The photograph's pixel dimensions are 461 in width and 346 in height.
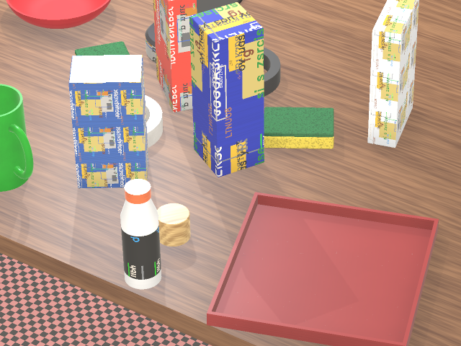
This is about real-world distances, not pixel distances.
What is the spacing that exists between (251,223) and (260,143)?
127mm

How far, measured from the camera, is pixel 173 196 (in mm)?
2150

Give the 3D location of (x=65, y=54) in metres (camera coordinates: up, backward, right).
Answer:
(0.166, -2.410, -0.231)

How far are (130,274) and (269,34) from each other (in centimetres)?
56.7

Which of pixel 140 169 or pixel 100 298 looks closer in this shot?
pixel 140 169

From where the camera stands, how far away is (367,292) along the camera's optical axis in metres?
2.00

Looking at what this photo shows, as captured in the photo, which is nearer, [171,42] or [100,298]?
[171,42]

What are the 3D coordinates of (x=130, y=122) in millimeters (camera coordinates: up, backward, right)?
(62, -2104, -122)

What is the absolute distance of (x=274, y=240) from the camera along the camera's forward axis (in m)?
2.07

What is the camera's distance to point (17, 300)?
3247 millimetres

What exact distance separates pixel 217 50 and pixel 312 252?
0.879ft

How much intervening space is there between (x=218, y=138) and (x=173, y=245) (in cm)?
15.8

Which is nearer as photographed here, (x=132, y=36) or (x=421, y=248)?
(x=421, y=248)

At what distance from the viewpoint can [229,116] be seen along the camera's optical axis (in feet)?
6.99

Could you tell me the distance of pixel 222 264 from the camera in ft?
6.71

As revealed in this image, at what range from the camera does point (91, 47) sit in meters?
2.37

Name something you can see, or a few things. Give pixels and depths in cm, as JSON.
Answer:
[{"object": "tray", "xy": [325, 273], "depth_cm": 202.5}, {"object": "box", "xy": [227, 89], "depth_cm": 210.5}]

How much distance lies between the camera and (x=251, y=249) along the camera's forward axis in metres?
2.06
